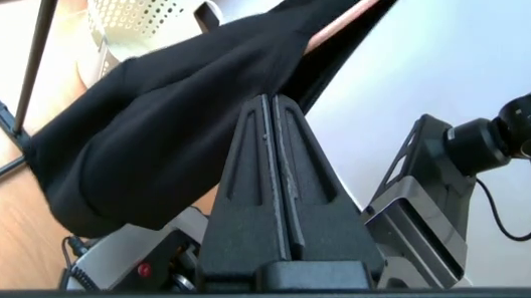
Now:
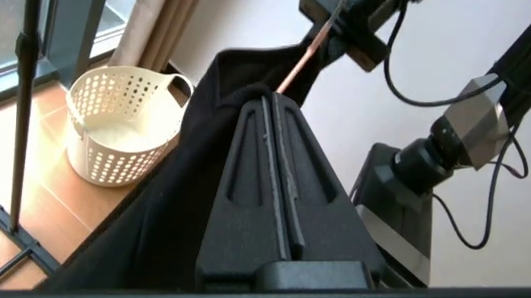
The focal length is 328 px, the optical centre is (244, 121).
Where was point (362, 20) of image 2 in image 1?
moved
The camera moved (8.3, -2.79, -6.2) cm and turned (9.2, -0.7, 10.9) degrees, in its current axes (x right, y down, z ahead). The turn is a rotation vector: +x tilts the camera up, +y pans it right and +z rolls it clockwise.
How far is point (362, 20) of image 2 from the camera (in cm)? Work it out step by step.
Match in image 1: it moved, so can't triangulate
Depth by eye ≈ 36.4 cm
